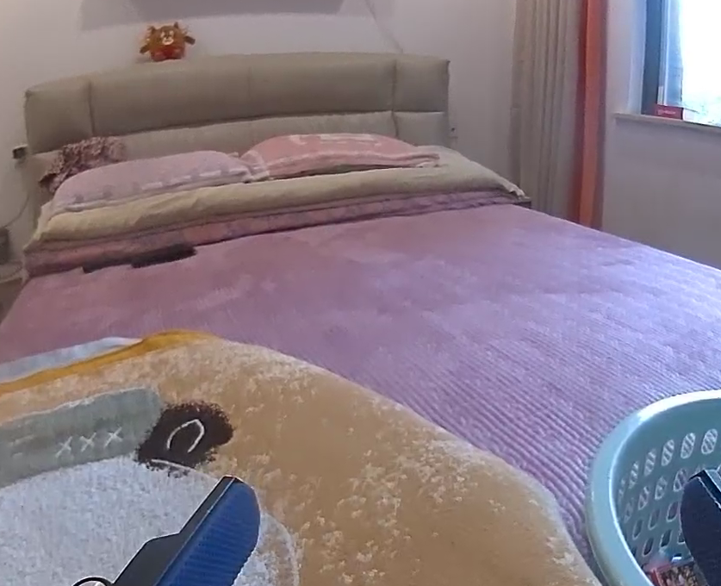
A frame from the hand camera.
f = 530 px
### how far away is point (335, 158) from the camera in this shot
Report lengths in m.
Approximately 1.76 meters.

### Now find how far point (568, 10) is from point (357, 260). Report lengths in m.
Approximately 1.72 meters.

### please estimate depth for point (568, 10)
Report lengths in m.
Approximately 2.06 meters.

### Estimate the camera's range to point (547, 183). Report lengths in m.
Approximately 2.40 meters.

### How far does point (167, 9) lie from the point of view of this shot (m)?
Approximately 1.94 meters.

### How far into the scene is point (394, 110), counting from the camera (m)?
Approximately 2.31 meters.

